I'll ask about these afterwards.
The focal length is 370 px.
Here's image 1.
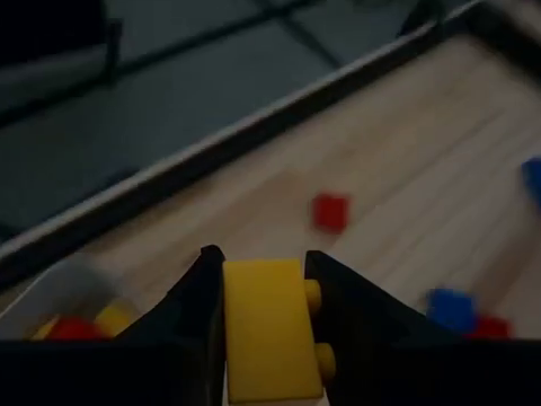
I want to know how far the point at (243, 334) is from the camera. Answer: 3.2 inches
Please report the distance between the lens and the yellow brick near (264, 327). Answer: 3.2 inches
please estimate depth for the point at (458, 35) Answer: 23.0 inches
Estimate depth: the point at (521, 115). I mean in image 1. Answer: 20.4 inches
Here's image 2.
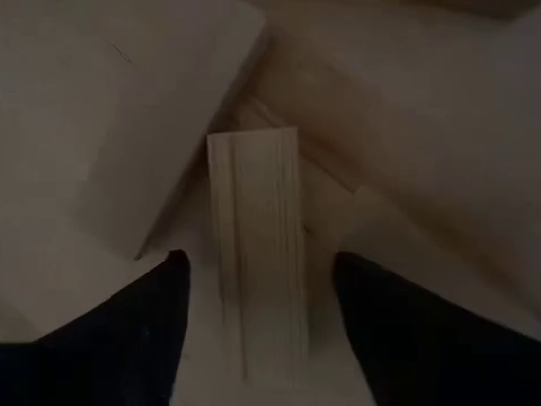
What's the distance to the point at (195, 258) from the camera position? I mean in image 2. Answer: 4.2 inches
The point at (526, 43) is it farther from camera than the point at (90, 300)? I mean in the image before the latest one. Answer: Yes
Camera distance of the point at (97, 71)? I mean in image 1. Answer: 59.5 inches
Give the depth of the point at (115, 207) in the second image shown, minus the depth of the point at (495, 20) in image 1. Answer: -19.0 inches
